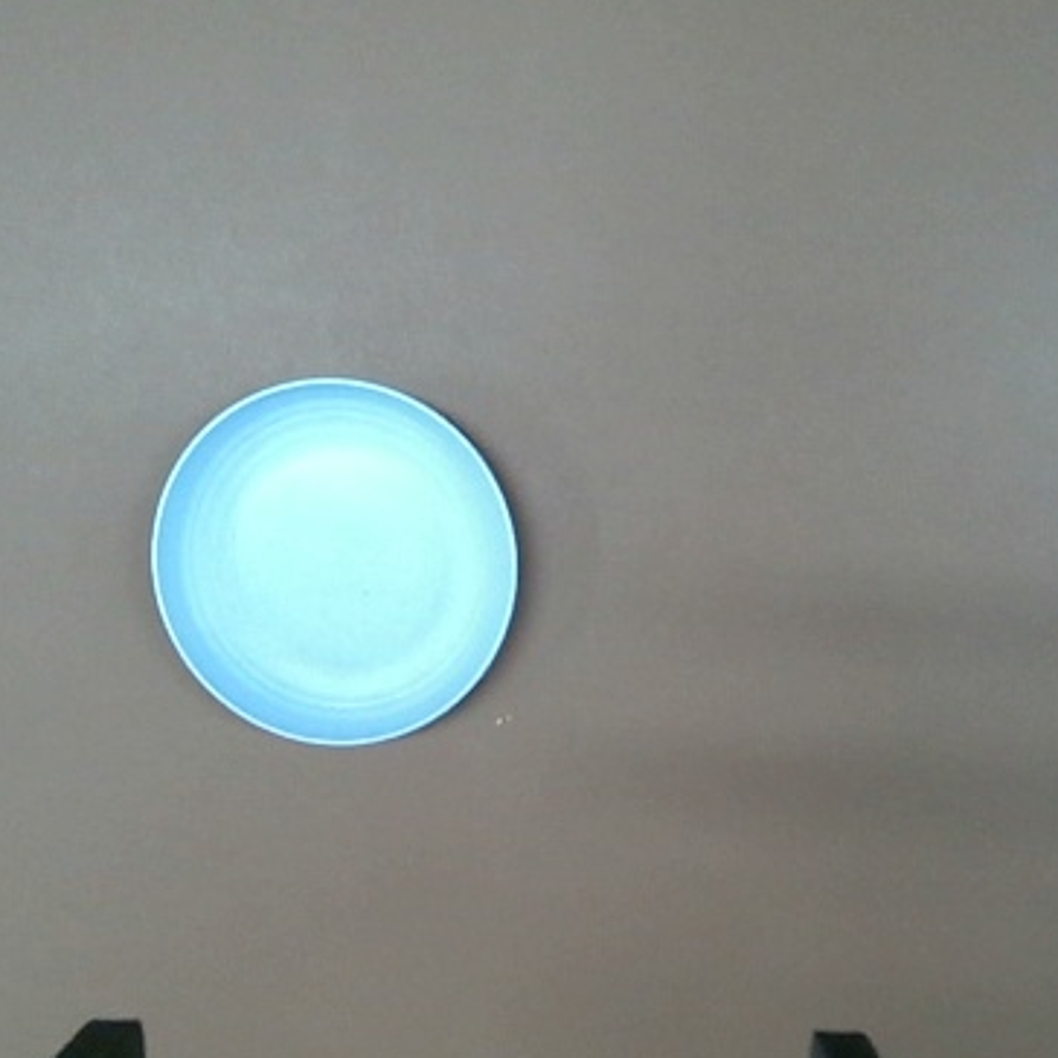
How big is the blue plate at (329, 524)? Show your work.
Real size ≈ 19.8 cm
Edge pixels: (334, 379), (334, 742)
Size in pixels = 742 - 379 = 363 px
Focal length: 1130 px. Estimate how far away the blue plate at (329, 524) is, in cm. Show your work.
Distance from the camera = focal length · real size / size in pixels = 1130 · 19.8 / 363 = 61.6 cm
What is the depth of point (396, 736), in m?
0.625
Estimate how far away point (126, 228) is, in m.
0.600
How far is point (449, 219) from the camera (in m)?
0.596
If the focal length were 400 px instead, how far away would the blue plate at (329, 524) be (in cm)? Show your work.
Distance from the camera = focal length · real size / size in pixels = 400 · 19.8 / 363 = 21.8 cm
